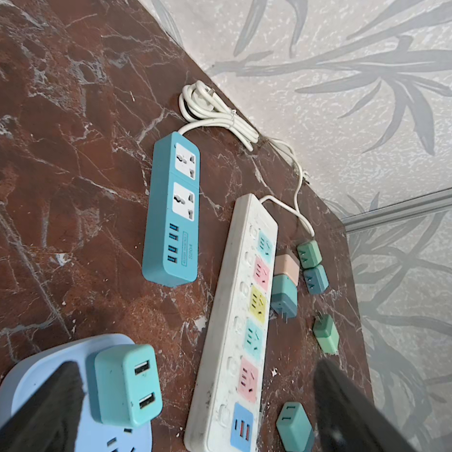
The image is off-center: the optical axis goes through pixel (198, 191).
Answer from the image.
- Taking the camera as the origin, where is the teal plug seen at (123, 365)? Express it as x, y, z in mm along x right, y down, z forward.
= (-46, 99, 200)
